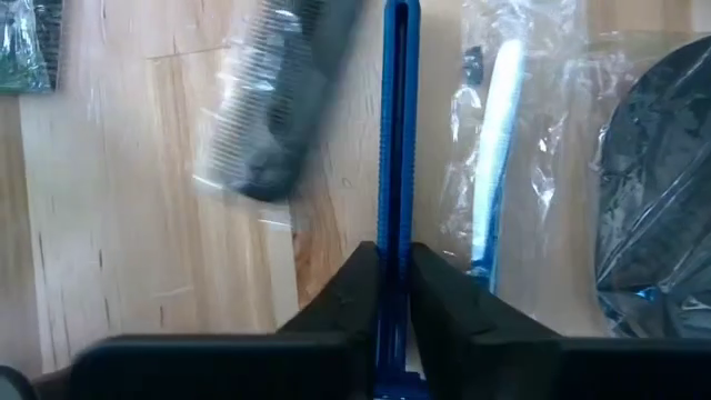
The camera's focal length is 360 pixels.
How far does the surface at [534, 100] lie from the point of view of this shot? 98 millimeters
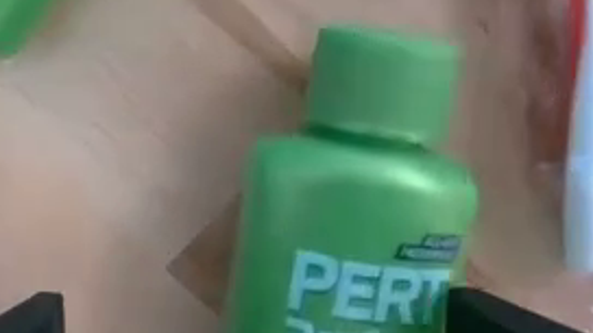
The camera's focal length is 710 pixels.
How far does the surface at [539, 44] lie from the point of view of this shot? 129 millimeters
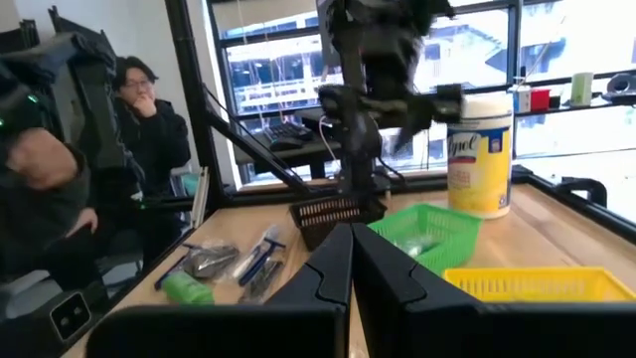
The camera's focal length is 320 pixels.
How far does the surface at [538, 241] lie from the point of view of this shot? 484 millimeters
